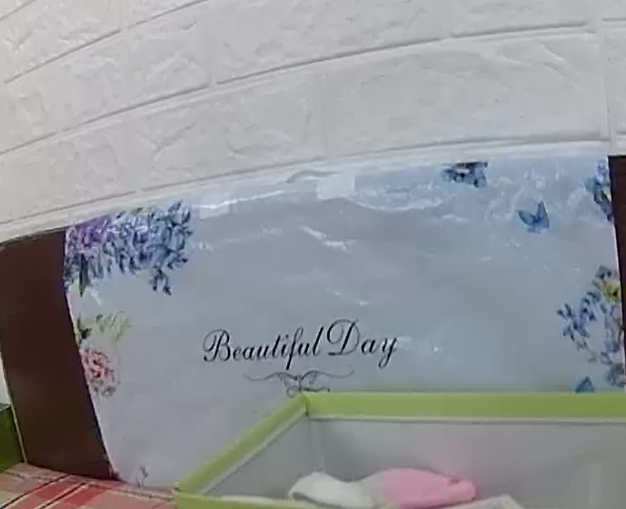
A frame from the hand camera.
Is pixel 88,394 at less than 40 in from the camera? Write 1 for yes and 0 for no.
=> 1
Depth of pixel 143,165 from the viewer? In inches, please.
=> 23.6 in.
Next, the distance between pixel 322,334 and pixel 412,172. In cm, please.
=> 13.8 cm.
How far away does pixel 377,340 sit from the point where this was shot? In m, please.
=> 0.480 m.
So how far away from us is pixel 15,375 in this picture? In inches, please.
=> 28.5 in.
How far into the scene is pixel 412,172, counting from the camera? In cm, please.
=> 45.6 cm.
